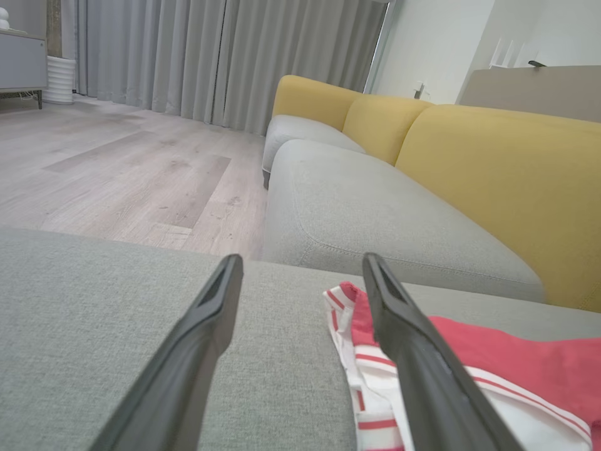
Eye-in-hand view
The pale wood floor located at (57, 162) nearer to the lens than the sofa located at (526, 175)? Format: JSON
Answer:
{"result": false}
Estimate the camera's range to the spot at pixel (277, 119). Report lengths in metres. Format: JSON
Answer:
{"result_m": 2.23}
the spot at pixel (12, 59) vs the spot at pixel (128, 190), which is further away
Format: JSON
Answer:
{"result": "spot at pixel (12, 59)"}
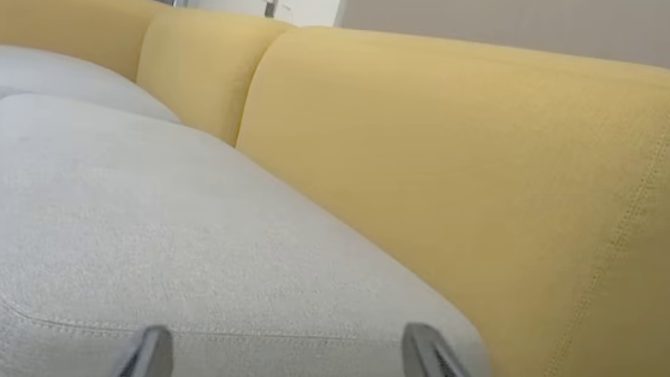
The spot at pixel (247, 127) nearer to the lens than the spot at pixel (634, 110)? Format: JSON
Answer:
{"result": false}
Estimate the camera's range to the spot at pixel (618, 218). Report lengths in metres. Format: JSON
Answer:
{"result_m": 0.67}
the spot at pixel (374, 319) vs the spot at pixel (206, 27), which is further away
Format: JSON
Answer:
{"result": "spot at pixel (206, 27)"}
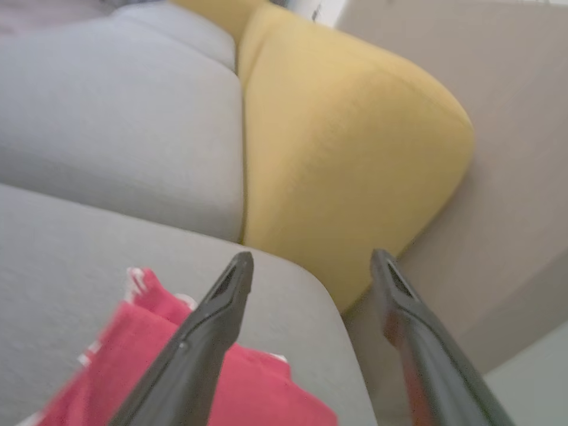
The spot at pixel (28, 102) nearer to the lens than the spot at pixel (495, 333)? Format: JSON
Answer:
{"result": false}
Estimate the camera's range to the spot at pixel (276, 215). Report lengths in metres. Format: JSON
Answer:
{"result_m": 0.53}
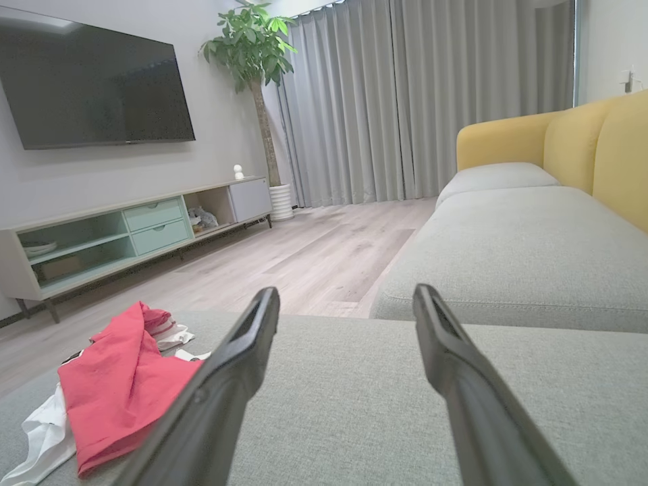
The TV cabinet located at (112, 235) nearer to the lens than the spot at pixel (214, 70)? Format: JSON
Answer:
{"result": true}
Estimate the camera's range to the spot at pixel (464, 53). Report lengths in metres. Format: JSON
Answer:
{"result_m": 3.12}
